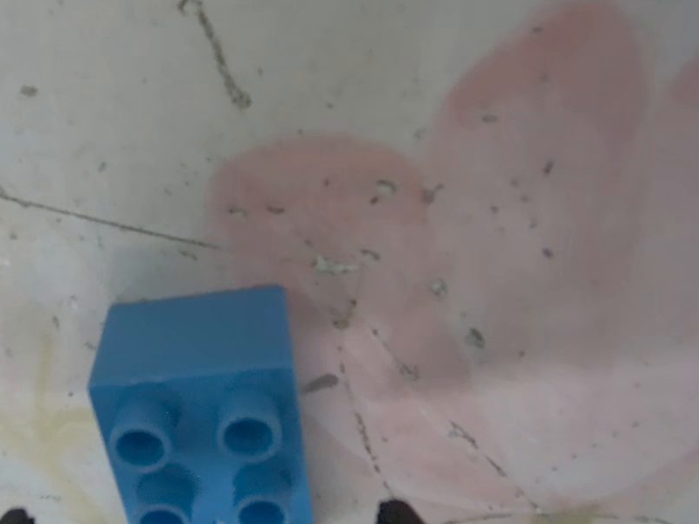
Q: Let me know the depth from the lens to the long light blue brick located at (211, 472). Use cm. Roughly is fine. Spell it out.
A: nine centimetres
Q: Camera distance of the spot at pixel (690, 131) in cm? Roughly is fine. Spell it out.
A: ten centimetres
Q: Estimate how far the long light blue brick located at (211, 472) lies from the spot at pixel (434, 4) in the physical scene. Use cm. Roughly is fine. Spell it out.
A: seven centimetres
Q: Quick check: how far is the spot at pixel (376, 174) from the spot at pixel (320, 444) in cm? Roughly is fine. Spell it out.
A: six centimetres
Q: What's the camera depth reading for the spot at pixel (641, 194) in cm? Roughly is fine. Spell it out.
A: eleven centimetres
